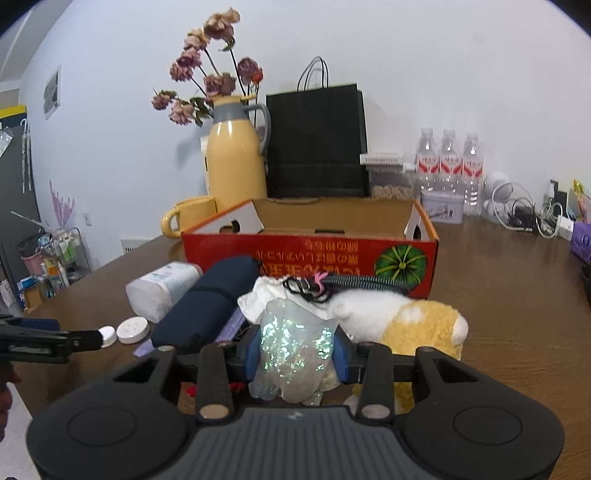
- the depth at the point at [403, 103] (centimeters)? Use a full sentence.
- Seen from the camera, the point at [403, 103] lies at a depth of 60.4 centimeters.
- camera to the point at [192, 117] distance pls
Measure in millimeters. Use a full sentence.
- Relative to the camera, the point at [192, 117] sits at a depth of 633 millimeters.
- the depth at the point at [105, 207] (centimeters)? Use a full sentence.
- The depth of the point at [105, 207] is 122.8 centimeters.
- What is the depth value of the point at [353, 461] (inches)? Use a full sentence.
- The estimated depth of the point at [353, 461] from the camera is 1.6 inches.
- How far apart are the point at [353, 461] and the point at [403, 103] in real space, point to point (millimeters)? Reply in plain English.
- Straight-line distance, the point at [353, 461] to the point at [403, 103]: 787 millimeters.
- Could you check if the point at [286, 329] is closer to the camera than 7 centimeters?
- No
